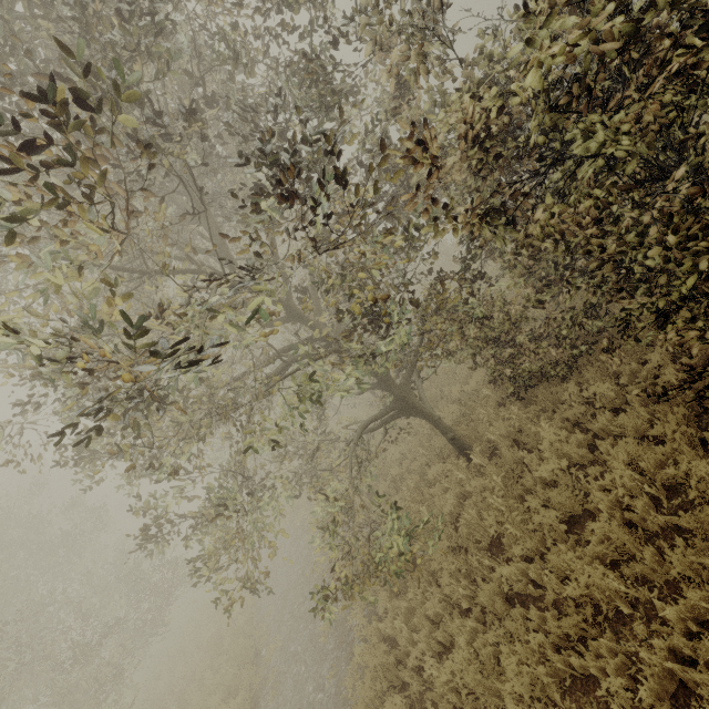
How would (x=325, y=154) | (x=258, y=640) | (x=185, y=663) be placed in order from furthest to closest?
(x=185, y=663) → (x=258, y=640) → (x=325, y=154)

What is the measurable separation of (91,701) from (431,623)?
38.0ft

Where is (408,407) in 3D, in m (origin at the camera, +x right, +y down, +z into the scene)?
(1.19, 1.16, 7.84)

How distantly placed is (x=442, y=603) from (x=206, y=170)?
9664mm

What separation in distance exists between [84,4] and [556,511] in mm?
8513

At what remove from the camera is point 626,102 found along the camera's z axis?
7.98 feet

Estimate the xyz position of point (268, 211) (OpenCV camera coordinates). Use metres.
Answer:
(-0.87, -1.45, 3.58)

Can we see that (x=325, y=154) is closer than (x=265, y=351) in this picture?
Yes

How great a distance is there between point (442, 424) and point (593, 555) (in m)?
3.54

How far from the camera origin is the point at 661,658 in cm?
353

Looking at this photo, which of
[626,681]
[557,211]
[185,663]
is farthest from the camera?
[185,663]

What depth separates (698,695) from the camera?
3.38 meters

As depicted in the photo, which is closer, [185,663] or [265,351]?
[265,351]

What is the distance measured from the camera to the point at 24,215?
6.89ft

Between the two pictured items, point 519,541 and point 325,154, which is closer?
point 325,154

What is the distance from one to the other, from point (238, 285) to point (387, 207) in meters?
1.34

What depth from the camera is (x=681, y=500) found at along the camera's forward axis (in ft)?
14.9

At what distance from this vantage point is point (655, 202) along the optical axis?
2.95 metres

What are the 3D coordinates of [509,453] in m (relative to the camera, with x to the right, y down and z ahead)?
(2.92, 1.87, 6.70)

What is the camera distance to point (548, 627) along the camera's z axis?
4605 millimetres

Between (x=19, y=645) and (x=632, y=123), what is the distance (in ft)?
55.8

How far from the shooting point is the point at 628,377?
6.21 meters

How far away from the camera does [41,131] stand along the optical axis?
217 inches
